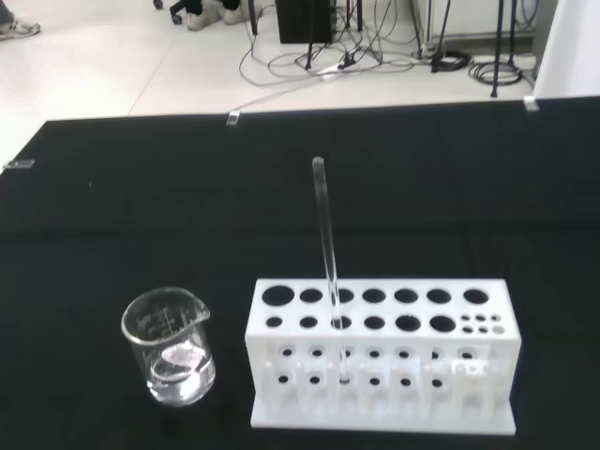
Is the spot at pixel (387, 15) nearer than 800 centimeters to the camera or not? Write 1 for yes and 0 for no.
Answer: 1
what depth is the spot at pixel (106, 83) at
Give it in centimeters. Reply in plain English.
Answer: In camera coordinates, the spot at pixel (106, 83) has a depth of 303.2 centimeters.
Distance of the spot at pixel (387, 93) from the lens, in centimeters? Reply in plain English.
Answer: Along the camera's viewing axis, the spot at pixel (387, 93) is 272.6 centimeters out.
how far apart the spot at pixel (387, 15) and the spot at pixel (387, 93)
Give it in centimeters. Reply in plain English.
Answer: Measured point to point, the spot at pixel (387, 15) and the spot at pixel (387, 93) are 105.6 centimeters apart.
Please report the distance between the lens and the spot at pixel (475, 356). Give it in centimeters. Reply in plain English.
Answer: Relative to the camera, the spot at pixel (475, 356) sits at a depth of 48.3 centimeters.
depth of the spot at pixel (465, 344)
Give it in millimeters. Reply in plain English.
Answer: The spot at pixel (465, 344) sits 473 millimeters from the camera.
